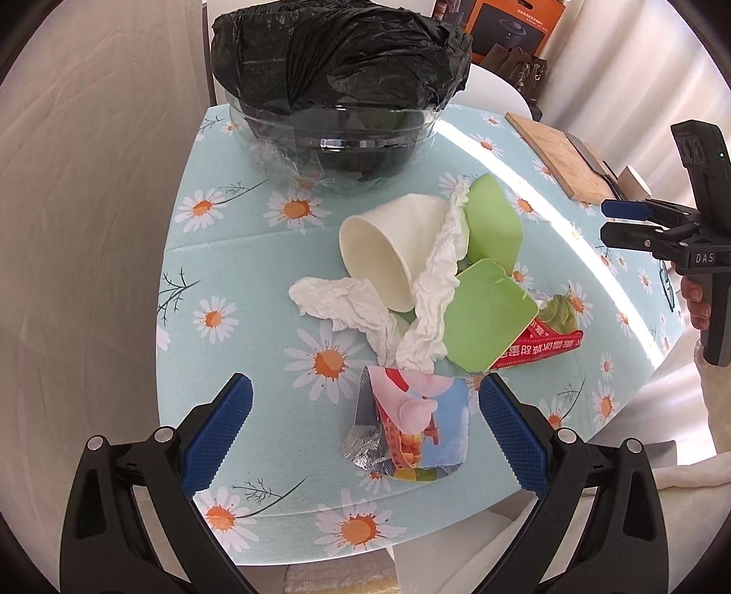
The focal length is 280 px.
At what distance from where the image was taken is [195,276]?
221 mm

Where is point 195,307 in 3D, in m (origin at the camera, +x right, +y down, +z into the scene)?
(-0.145, 0.009, 0.210)

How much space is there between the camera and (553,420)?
21.4 cm

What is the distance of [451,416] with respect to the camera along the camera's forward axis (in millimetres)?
181

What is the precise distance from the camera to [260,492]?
15.9 centimetres

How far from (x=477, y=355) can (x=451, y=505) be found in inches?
4.99

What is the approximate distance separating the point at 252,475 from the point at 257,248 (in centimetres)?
19.3

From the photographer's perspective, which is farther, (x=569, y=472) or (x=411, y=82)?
(x=411, y=82)

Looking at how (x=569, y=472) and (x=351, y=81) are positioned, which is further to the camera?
(x=351, y=81)

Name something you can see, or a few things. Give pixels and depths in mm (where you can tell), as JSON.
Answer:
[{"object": "colourful foil pouch", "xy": [420, 425], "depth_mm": 170}, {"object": "knife", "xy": [593, 161]}, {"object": "tipped white paper cup", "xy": [388, 251], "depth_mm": 192}, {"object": "black bag", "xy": [338, 77], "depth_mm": 133}, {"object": "red snack wrapper", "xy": [539, 347], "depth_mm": 215}]

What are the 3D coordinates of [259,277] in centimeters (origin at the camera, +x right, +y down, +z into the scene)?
(-9.1, -1.7, 23.1)

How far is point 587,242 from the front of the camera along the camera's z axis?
340 millimetres

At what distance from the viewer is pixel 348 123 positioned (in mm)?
183

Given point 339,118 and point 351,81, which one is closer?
point 351,81

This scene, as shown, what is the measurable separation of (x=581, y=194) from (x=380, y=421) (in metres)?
0.514

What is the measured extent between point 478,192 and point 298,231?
0.165 m

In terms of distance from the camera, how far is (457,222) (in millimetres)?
187

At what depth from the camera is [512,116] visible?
45.6 cm
